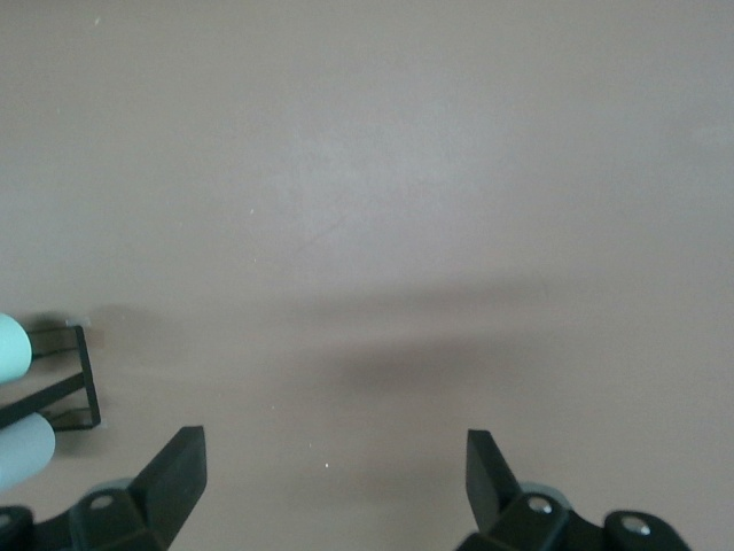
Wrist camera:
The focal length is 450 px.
[request] How far do you reckon the spot at pixel (617, 238) is from the spot at pixel (208, 405) (mm)? Number only.
[reply] 531
[request] How far does the spot at pixel (62, 397) sit from the spot at pixel (251, 246) (mm)? Number only.
[reply] 275
[request] How far from the camera would you say the spot at pixel (432, 462) is (mm)? Number only.
[reply] 550
[request] Compute the depth of the spot at pixel (62, 397) in camera coordinates. Report lengths in mm. Number only.
[reply] 502
[request] what is distance of the spot at pixel (617, 238) to the camera
Report lengths in mm. Number only.
[reply] 507
